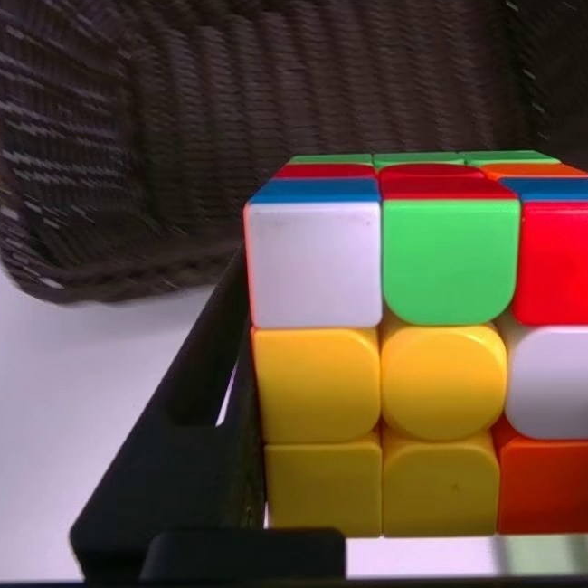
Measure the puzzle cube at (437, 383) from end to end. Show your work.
Actual size: about 2.0 cm
Edges: (382, 384), (506, 382)
Apparent size = sqrt((506 - 382)^2 + (384 - 382)^2) = 124 px
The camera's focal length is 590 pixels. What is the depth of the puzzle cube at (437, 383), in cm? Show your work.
Distance from the camera = focal length * actual size / apparent size = 590 * 2.0 / 124 = 9.5 cm
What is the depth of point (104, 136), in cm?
32.5
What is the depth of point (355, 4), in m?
0.350
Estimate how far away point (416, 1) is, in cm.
34.9
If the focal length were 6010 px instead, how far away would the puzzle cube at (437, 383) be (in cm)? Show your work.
Distance from the camera = focal length * actual size / apparent size = 6010 * 2.0 / 124 = 96.9 cm
